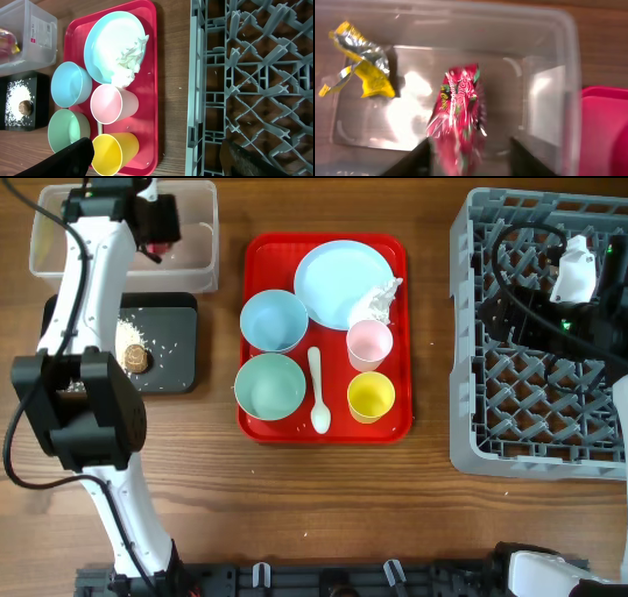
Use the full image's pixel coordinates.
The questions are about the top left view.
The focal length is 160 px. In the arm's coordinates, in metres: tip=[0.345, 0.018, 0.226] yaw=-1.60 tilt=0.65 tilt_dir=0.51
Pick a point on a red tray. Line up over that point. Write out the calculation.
Red tray: pixel (152, 122)
Going straight down, the gripper lands at: (191, 123)
Error right in the image ≈ -0.101 m
Error up in the image ≈ -0.013 m
Image right, in the arm's axes = (cos(yaw), sin(yaw)) = (cos(-1.60), sin(-1.60)) = (-0.029, -1.000)
Image up, in the arm's axes = (-sin(yaw), cos(yaw)) = (1.000, -0.029)
Move = error right × image right + error up × image up = -0.101 × (-0.029, -1.000) + (-0.013) × (1.000, -0.029) = (-0.010, 0.101) m
Target = tip + move = (0.345, 0.018) + (-0.010, 0.101) = (0.335, 0.119) m
Length of the move = √((-0.010)² + 0.101²) = 0.101 m
Lined up before moving (within 0.02 m)? 0.101 ≥ 0.02, so no
